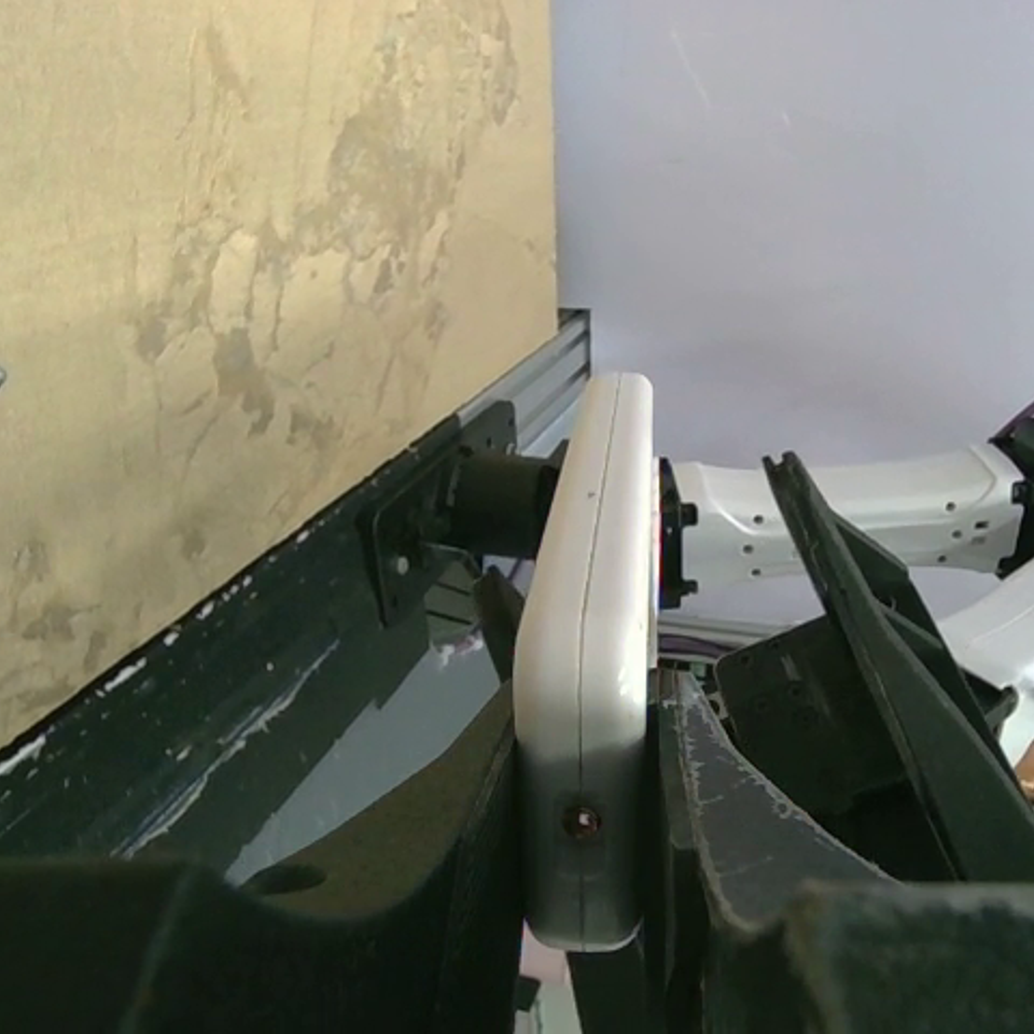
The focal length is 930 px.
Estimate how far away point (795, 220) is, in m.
0.730
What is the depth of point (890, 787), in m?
0.238
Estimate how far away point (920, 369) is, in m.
0.757
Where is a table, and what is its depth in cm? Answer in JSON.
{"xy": [197, 259], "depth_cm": 34.2}
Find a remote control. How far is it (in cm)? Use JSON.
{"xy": [584, 604], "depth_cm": 11.8}
